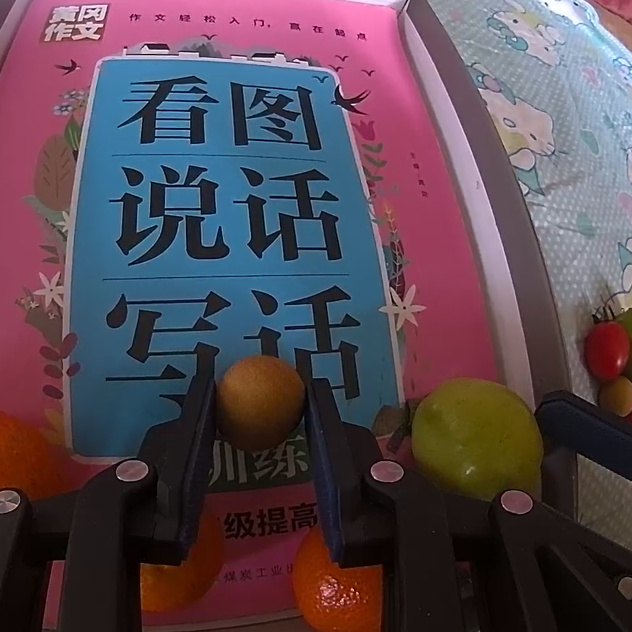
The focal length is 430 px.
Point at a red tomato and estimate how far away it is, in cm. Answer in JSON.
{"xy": [605, 344], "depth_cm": 17.0}
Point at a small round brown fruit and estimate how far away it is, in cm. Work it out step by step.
Pixel: (259, 406)
Opposite edges: (217, 403), (303, 403)
Size in pixels = 303 - 217 = 86 px
Real size ≈ 2.3 cm
Depth = focal length * real size / size in pixels = 430 * 2.3 / 86 = 11.5 cm
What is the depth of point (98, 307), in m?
0.13
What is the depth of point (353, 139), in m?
0.18
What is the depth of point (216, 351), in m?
0.13
